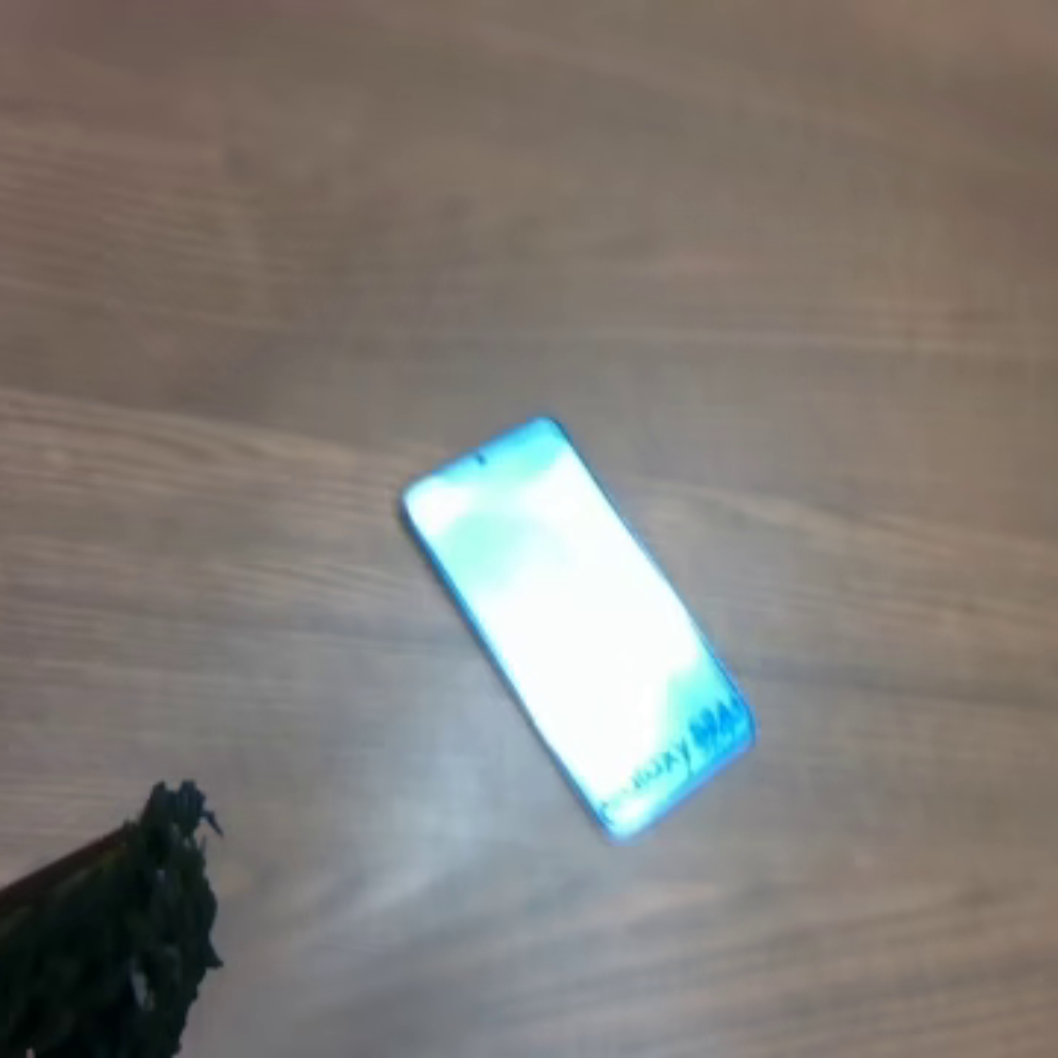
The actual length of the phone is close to sixteen centimetres.
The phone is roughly eight centimetres across.
